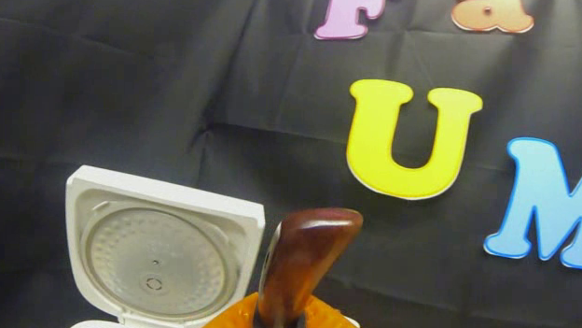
### Determine whether the point at <446, 83> is located at a distance greater than 100 cm from the camera.
No

### Find out if the point at <179, 112> is farther than 70 cm from the camera
Yes

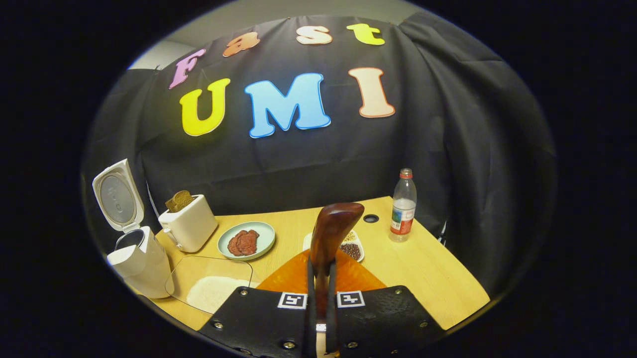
### Determine whether the point at <374, 221> is located at a distance greater than 120 cm from the camera.
No

### Find out if the point at <236, 260> is farther than 80 cm from the camera
No

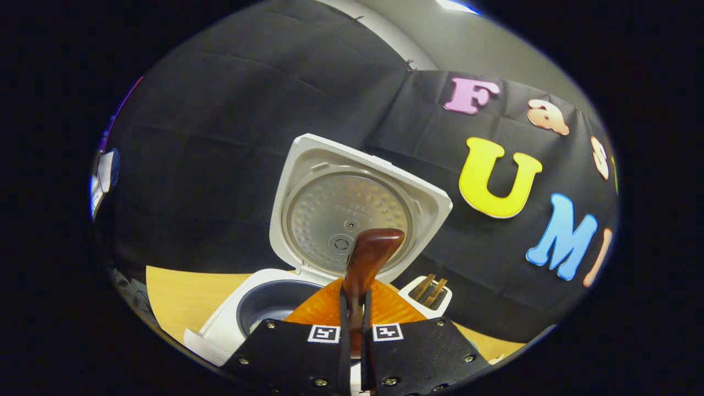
### Determine whether the point at <446, 185> is located at a distance greater than 83 cm from the camera.
No

### Find out if the point at <363, 229> is farther than 60 cm from the camera
No

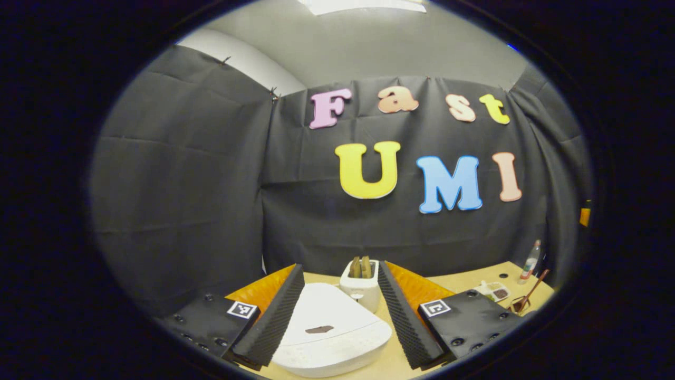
### Determine whether the point at <387, 255> is located at a distance greater than 200 cm from the camera.
No

### Find out if the point at <257, 300> is farther than 20 cm from the camera
No

